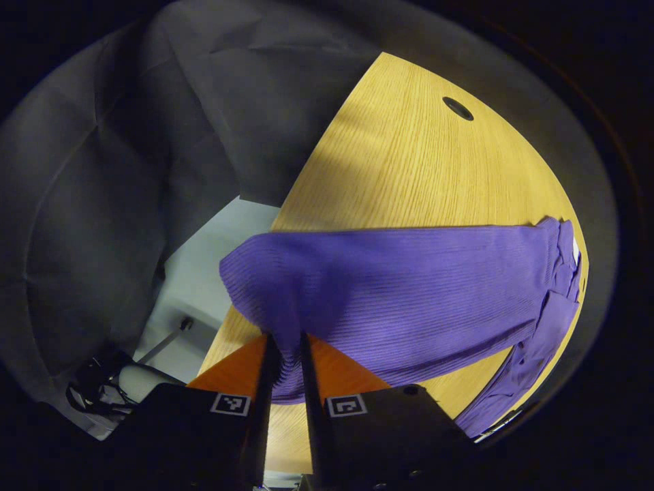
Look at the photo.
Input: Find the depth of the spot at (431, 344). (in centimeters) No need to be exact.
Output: 14 cm
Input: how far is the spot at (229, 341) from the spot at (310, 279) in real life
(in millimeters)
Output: 80 mm
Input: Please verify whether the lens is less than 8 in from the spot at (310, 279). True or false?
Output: true
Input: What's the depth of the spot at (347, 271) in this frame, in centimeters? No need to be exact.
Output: 15 cm
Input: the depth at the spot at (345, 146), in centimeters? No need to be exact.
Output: 17 cm
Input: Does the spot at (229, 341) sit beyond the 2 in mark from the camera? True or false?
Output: true
